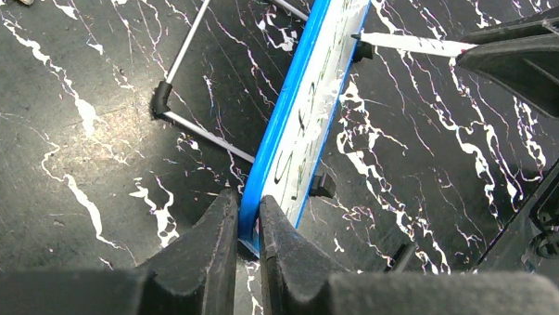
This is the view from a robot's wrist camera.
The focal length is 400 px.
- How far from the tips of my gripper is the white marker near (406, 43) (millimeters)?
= 187
